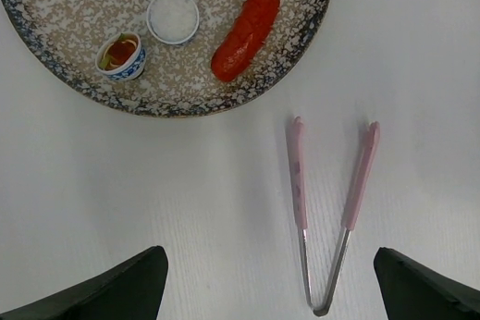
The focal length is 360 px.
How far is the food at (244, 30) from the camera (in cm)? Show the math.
True span ≈ 2.7 cm
Edges: (234, 24), (263, 41)
Span in the image = √((263 - 234)² + (41 - 24)²) = 34 px
Distance from the camera = focal length × true span / span in the image = 360 × 2.7 / 34 = 28.6 cm
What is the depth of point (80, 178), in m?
0.318
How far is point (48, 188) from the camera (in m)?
0.317
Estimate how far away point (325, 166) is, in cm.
33.2
